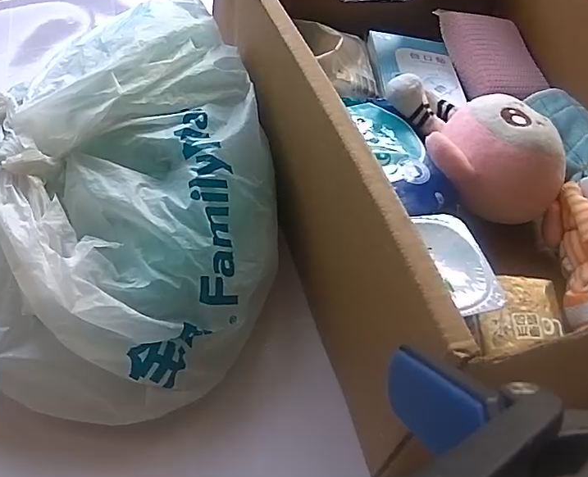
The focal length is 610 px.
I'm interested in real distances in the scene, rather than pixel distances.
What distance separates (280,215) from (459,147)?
0.116 metres

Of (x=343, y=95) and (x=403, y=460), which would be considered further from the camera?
(x=343, y=95)

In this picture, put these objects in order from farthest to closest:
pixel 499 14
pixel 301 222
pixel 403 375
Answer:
pixel 499 14, pixel 301 222, pixel 403 375

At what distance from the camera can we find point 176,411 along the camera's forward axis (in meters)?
0.288

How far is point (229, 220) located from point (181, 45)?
0.114m

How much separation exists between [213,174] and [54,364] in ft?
0.385

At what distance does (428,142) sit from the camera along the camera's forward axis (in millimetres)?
347

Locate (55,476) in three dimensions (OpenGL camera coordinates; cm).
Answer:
(-10.9, -11.5, -25.8)

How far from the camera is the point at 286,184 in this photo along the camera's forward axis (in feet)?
1.128

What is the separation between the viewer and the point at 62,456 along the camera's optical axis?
0.265 meters

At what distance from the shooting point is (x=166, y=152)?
29.5 centimetres

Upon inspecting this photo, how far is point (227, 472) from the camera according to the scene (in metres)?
0.271

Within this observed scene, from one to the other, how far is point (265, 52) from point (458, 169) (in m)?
0.132

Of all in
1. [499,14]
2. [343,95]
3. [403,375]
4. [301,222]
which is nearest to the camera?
[403,375]

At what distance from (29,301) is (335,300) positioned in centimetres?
14.4

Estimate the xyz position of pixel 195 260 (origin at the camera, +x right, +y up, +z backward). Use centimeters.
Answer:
(-4.4, -1.0, -27.4)

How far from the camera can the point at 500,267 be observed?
0.376 meters

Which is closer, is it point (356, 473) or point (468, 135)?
point (356, 473)

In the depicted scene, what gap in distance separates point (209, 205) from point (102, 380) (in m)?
0.096

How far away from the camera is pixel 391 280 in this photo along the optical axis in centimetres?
23.2

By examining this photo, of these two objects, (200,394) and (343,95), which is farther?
(343,95)

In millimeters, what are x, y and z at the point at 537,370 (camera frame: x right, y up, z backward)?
(95, -51, -219)

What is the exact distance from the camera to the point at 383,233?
9.21 inches
